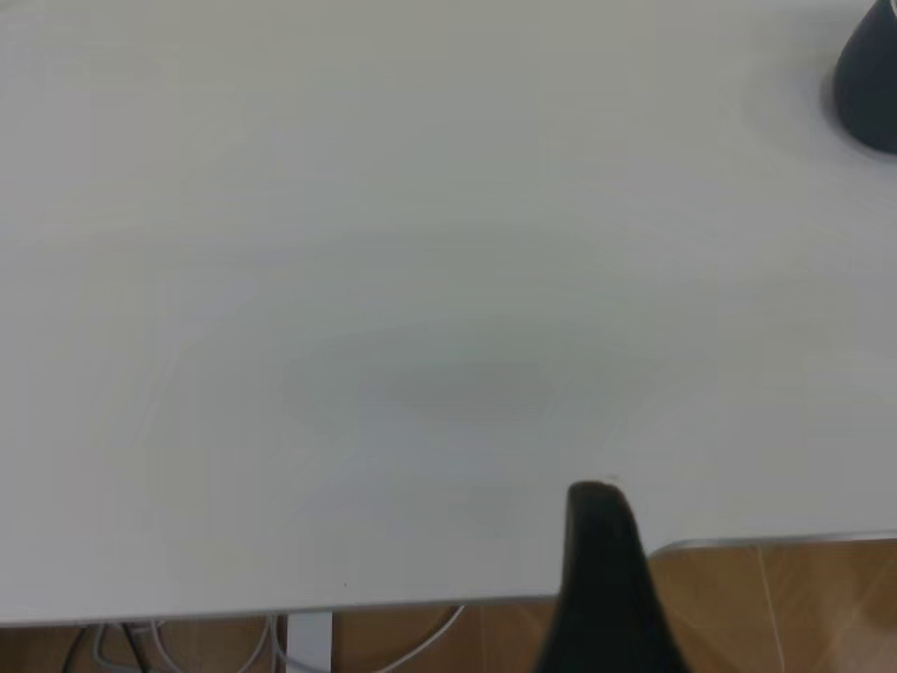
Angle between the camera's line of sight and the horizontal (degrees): 65 deg
